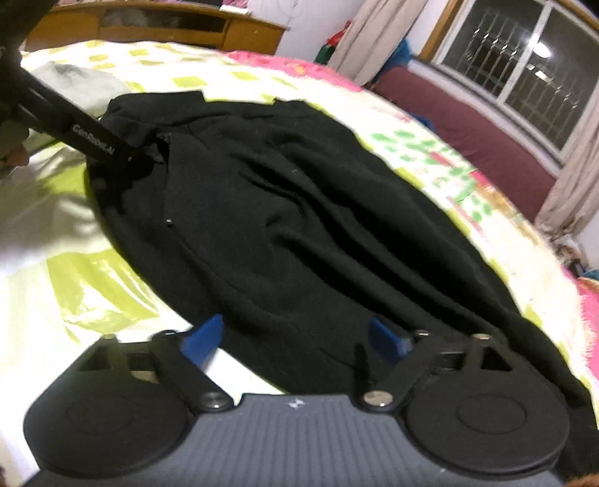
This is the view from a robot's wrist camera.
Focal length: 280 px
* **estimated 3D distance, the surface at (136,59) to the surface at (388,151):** 59.1cm
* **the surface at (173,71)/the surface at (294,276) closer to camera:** the surface at (294,276)
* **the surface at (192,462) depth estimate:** 3.7cm
